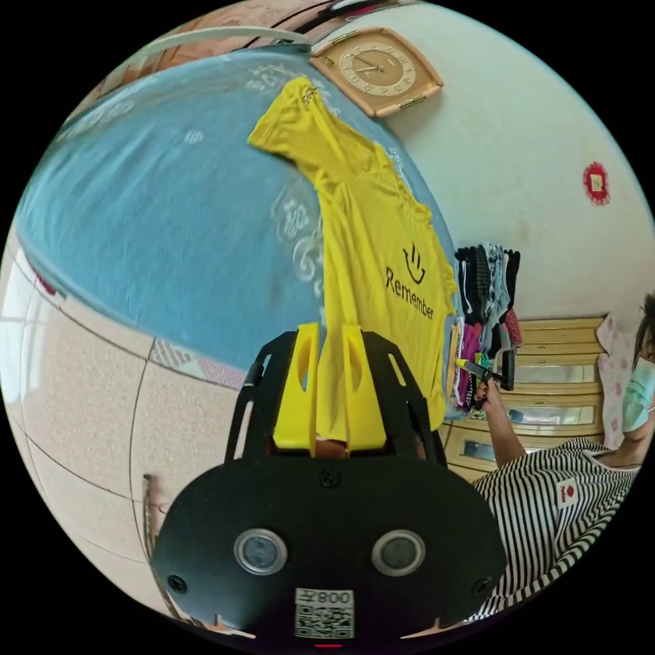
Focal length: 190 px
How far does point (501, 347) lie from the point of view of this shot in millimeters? 1196
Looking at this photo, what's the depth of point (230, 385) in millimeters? 677
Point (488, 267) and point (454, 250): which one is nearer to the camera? point (488, 267)
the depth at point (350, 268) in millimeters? 301
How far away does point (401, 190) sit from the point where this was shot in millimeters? 503
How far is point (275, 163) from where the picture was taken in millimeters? 208
